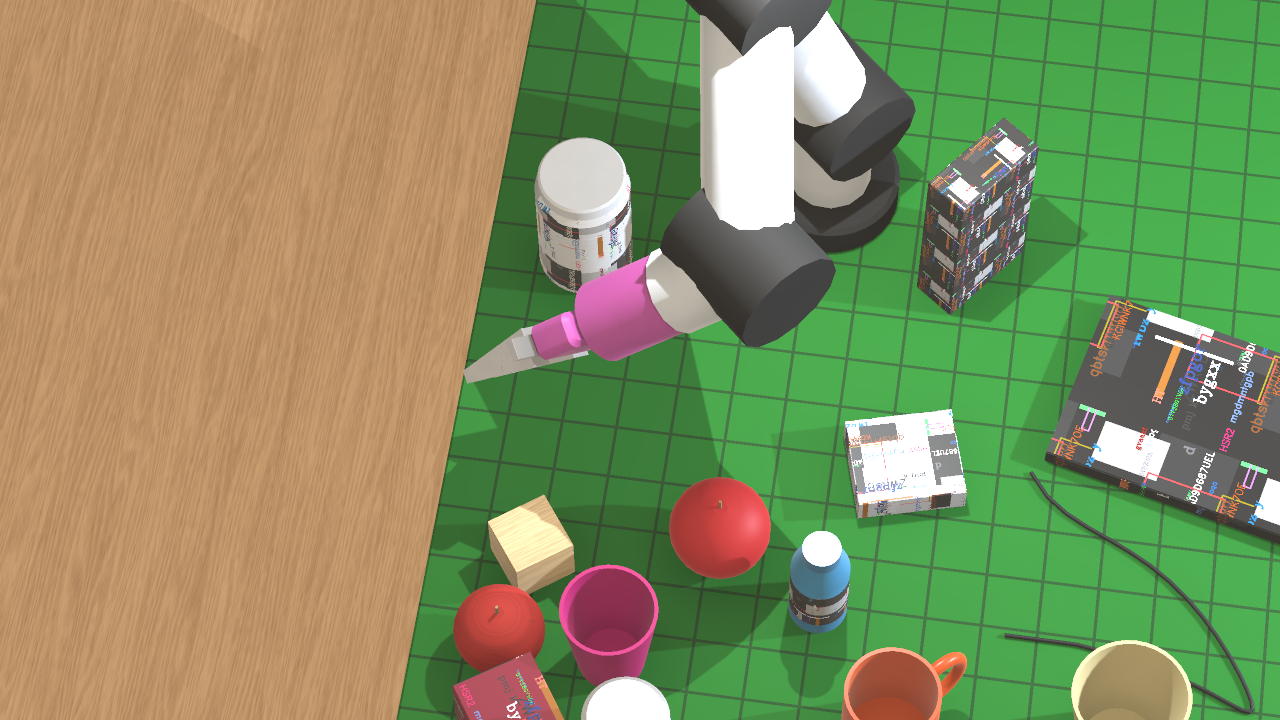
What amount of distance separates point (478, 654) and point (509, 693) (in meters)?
0.06

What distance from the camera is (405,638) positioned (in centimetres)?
371.0

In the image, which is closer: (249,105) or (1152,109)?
(1152,109)

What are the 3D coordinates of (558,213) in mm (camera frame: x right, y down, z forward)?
(-65, -117, 2827)

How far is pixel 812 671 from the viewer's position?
276.9 centimetres

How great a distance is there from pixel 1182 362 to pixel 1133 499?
125mm

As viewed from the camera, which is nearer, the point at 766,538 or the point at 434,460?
the point at 766,538

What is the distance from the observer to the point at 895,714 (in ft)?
9.01

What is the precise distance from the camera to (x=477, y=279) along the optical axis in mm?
3913

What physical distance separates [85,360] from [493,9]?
24.80 inches

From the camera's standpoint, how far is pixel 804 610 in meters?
2.75

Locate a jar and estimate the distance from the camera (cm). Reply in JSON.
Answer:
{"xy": [583, 212], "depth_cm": 281.7}

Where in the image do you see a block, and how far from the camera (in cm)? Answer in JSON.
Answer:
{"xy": [531, 545], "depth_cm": 276.9}

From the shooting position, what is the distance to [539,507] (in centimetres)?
278.4

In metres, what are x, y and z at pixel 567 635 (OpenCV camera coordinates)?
(-0.055, 0.208, 2.686)

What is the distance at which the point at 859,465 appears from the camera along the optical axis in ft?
9.27

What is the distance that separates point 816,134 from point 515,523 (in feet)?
1.27

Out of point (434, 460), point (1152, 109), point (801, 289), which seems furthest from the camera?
point (434, 460)

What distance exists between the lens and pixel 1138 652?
2679 millimetres
